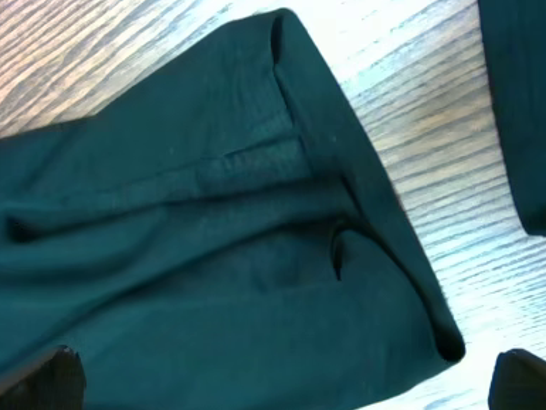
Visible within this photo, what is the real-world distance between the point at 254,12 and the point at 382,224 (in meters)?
0.128

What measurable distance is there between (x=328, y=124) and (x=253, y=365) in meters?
0.163

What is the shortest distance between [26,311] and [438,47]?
308 mm

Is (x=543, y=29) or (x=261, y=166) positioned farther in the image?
(x=261, y=166)

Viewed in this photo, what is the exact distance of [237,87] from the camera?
239 mm

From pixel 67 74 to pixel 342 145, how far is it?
160mm

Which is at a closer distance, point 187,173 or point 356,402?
point 187,173

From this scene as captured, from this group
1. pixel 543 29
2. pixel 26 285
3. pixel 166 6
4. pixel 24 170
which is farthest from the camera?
pixel 26 285

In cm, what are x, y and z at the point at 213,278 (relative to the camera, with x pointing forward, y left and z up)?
(27.9, 3.6, -4.4)

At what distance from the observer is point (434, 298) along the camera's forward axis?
0.836ft

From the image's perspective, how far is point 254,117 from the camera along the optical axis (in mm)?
243

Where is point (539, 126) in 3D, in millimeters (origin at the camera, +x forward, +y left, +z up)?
(215, -128, 37)

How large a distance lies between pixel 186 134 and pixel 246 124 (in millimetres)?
34

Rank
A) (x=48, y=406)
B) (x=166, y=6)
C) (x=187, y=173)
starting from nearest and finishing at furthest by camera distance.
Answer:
(x=48, y=406) < (x=166, y=6) < (x=187, y=173)

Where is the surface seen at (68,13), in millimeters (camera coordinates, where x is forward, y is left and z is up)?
(250, 110, 104)

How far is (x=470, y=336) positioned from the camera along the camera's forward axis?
0.262m

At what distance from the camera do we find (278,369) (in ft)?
0.965

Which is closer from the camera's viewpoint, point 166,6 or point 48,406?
point 48,406

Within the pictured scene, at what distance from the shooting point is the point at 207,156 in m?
0.256

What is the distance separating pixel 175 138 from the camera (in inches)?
10.08

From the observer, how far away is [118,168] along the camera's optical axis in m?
0.270

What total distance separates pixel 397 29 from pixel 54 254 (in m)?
0.243

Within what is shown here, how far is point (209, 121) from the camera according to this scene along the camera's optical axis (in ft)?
0.813
